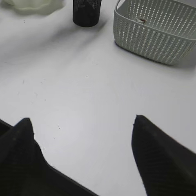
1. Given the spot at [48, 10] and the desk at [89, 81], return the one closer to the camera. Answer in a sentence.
Between the desk at [89, 81] and the spot at [48, 10], the nearer to the camera turns out to be the desk at [89, 81].
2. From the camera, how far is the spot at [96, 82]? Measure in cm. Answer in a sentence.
Measured from the camera, the spot at [96, 82] is 44 cm away.
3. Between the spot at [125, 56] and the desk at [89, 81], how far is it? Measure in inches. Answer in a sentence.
distance from the desk at [89, 81] to the spot at [125, 56] is roughly 5 in
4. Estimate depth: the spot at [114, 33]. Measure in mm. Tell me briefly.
The depth of the spot at [114, 33] is 503 mm.
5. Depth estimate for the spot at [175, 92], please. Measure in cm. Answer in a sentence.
The estimated depth of the spot at [175, 92] from the camera is 44 cm.
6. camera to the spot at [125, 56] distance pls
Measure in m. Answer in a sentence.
The z-distance from the camera to the spot at [125, 56] is 0.50 m.
